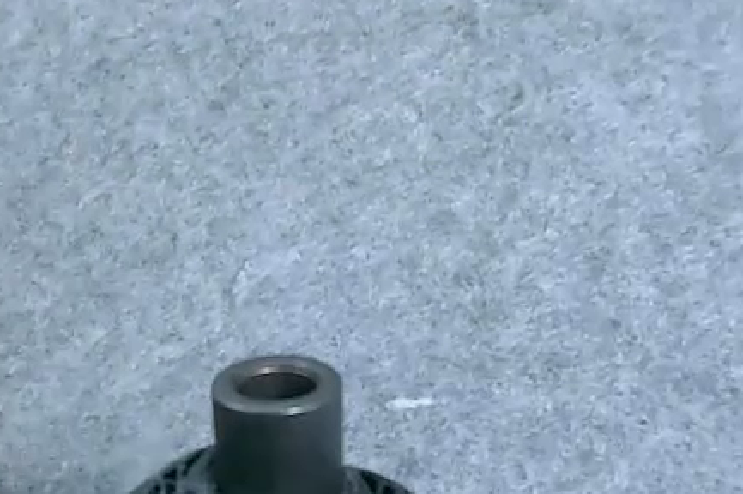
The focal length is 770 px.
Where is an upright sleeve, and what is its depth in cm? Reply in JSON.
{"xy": [275, 431], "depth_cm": 10.5}
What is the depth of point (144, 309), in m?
0.25
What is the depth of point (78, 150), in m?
0.27
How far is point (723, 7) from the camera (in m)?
0.26
